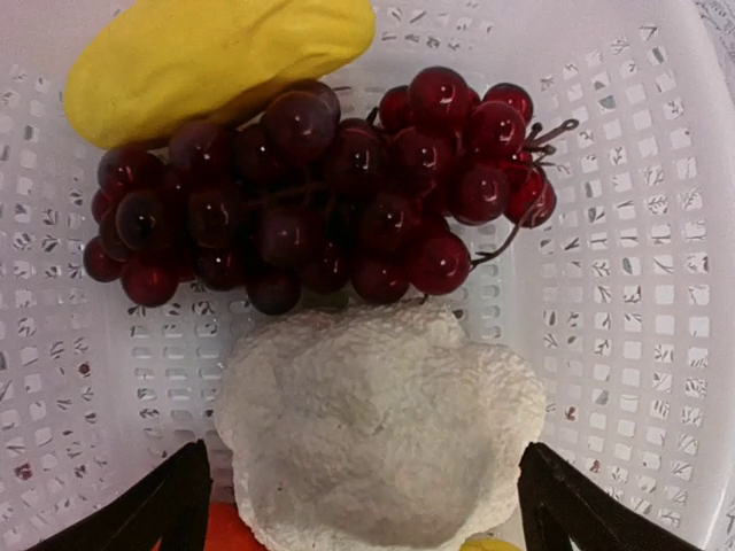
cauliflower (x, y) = [379, 436]
